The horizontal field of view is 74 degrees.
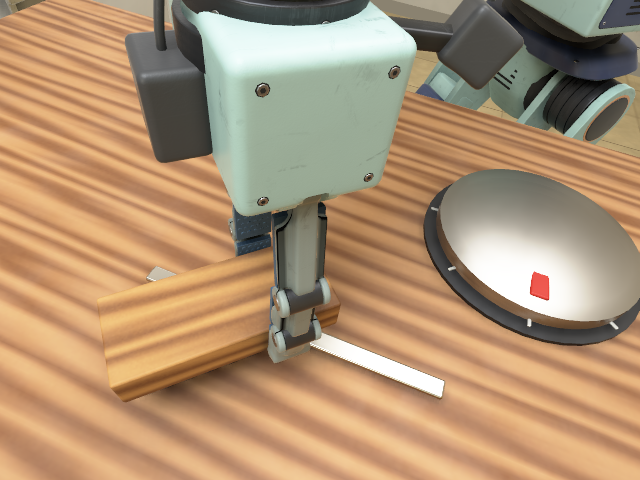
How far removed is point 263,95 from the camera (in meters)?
0.115

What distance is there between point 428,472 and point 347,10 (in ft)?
0.895

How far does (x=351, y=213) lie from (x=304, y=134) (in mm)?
296

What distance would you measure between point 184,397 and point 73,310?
11.5 cm

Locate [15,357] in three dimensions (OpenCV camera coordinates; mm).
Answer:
(-214, 82, 295)

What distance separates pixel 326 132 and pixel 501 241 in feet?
0.968

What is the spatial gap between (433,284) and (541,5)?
47.1cm

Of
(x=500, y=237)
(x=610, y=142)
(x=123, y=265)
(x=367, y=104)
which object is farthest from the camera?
(x=610, y=142)

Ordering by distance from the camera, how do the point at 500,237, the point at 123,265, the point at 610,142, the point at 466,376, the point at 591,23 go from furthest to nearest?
the point at 610,142 → the point at 591,23 → the point at 500,237 → the point at 123,265 → the point at 466,376

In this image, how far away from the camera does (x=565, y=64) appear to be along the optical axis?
0.664 metres

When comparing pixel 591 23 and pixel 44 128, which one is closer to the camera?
pixel 44 128

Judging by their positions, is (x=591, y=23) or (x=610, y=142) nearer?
(x=591, y=23)

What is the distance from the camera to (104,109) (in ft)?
1.629

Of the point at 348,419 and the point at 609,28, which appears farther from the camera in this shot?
the point at 609,28

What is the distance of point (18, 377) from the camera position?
287 millimetres

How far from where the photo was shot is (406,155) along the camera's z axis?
49.9cm

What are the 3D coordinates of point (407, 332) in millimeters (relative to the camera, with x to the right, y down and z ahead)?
(71, 75, 341)

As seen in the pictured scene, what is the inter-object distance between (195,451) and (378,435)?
0.120 m

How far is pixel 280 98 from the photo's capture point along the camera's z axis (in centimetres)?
11.9

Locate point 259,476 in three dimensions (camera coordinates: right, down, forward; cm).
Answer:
(-3.8, 14.8, 26.3)

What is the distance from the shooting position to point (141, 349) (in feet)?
0.788

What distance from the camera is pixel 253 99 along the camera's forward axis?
0.115m

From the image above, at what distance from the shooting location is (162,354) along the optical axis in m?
0.239
